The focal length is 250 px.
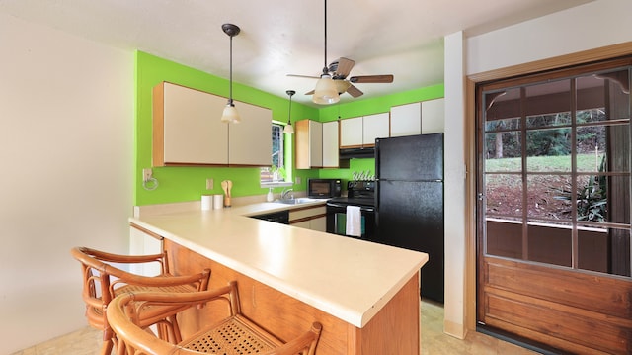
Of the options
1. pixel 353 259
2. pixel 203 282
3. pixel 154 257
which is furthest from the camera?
pixel 154 257

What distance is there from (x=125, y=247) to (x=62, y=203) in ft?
1.99

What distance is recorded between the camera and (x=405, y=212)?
2531 millimetres

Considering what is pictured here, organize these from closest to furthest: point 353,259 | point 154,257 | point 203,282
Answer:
point 353,259
point 203,282
point 154,257

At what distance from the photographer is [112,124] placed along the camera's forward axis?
86.2 inches

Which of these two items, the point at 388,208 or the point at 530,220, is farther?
the point at 388,208

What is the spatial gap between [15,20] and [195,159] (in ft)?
4.98

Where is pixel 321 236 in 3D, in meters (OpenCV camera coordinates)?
(0.03, 0.35, 1.44)

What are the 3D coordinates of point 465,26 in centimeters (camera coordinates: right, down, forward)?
(116, -117, 189)

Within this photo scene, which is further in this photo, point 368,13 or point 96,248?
point 96,248

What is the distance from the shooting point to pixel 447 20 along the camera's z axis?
183 centimetres

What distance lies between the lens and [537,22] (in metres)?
1.80

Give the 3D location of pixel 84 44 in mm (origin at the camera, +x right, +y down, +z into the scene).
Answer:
(-1953, -1116, 2066)

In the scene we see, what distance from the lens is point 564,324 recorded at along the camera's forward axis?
5.66 feet

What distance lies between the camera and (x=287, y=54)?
7.72 feet

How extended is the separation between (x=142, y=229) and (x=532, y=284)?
3.10 m

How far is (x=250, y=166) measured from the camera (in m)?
2.89

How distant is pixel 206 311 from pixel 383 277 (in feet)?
3.46

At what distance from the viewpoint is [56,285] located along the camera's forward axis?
1.95 m

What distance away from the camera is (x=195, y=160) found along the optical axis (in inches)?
91.7

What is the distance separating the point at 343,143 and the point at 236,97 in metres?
1.64

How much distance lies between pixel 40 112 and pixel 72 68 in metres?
0.43

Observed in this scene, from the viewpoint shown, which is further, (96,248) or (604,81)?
(96,248)
